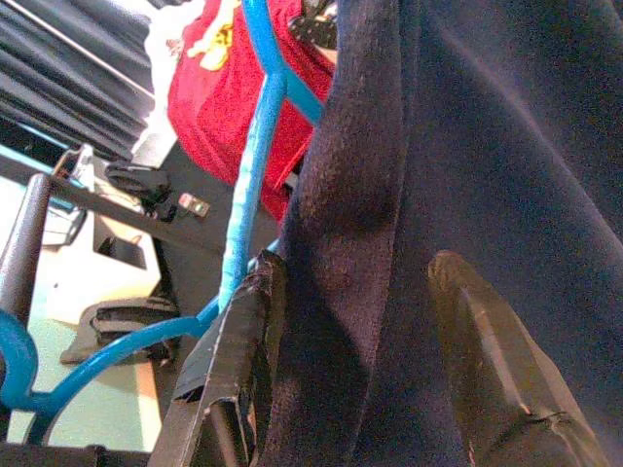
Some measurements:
The spot at pixel <247, 416> lies at roughly six centimetres from the camera.
A string stretched from the spot at pixel <554, 180> to the spot at pixel <171, 430> would measure thirteen centimetres.
The estimated depth of the spot at pixel <178, 63> from the camera is one hundred twenty-nine centimetres.
The spot at pixel <465, 280> has a depth from the camera of eight centimetres.
The 3D distance between the spot at pixel <247, 416> and the spot at pixel <465, 280> comes to five centimetres.
Out of the spot at pixel <390, 59> and the spot at pixel <171, 430>, closest to the camera is the spot at pixel <171, 430>.
Seen from the camera, the spot at pixel <379, 215> lies at a depth of ten centimetres.
The spot at pixel <390, 59> lies at a distance from the spot at pixel <379, 215> of about four centimetres.
